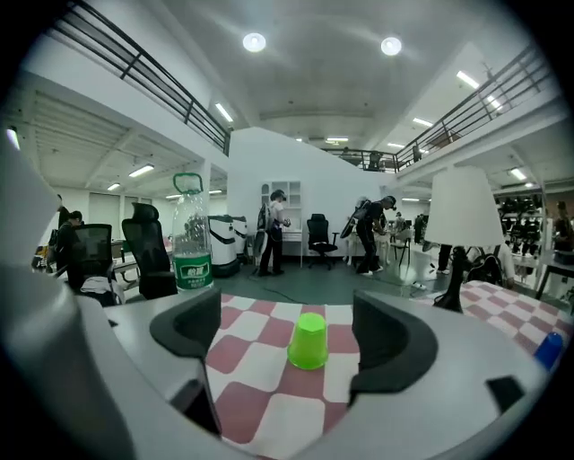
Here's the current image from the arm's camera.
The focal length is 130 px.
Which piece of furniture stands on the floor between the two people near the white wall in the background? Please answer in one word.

Chair

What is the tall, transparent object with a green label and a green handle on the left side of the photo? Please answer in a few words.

A large plastic bottle

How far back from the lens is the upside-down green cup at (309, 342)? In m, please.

approximately 0.17 meters

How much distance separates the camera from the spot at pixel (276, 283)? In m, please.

approximately 2.07 meters

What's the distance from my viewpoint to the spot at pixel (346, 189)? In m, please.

approximately 3.10 meters

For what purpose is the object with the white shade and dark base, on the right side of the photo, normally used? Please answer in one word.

Lighting

